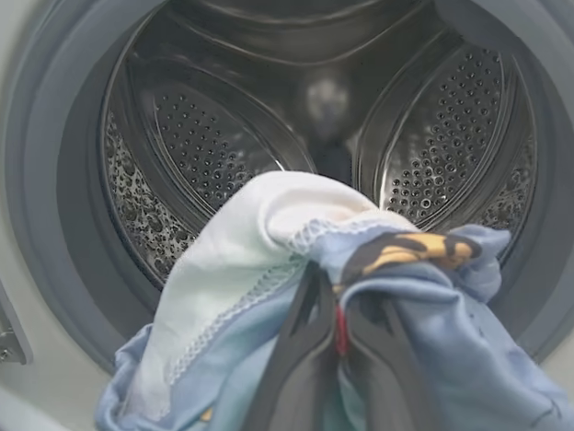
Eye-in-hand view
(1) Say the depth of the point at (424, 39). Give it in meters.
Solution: 0.456 m
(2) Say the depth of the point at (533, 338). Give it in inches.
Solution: 10.6 in
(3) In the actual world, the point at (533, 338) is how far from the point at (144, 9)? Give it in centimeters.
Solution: 27.9 cm
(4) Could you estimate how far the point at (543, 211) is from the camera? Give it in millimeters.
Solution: 265 mm
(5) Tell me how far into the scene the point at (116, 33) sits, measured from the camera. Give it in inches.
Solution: 7.7 in
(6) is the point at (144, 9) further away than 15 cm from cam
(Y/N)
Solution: Y
